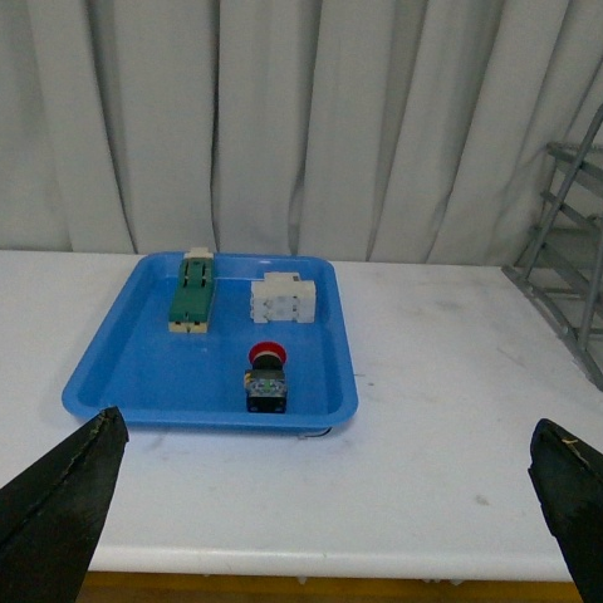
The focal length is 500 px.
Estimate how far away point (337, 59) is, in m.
0.57
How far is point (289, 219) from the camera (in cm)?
70.8
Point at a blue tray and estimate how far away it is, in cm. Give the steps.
Pixel: (167, 380)
Opposite edges: (96, 335), (347, 347)
Apparent size = sqrt((347 - 96)^2 + (347 - 335)^2) = 251 px
True size ≈ 25.9 cm
Distance = focal length * true size / apparent size = 500 * 25.9 / 251 = 51.6 cm
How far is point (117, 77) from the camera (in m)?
0.59
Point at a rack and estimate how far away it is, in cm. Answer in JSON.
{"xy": [597, 269], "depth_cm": 51.9}
